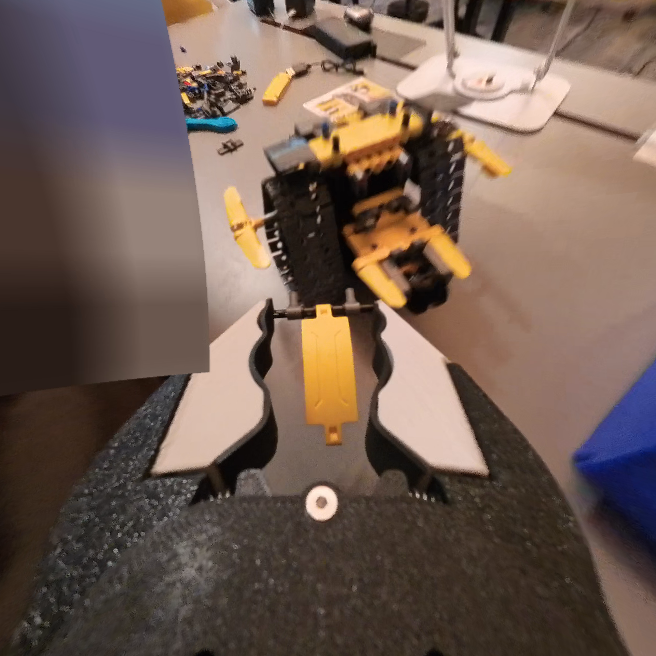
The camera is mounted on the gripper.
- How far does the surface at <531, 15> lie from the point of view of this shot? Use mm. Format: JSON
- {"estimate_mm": 2417}
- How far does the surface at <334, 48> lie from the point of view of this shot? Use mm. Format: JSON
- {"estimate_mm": 512}
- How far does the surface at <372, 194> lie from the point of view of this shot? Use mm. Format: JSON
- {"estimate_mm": 200}
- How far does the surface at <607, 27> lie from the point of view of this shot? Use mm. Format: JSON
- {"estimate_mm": 2230}
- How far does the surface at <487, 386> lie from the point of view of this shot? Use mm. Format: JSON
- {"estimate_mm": 219}
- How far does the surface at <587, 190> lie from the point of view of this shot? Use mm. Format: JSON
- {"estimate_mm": 317}
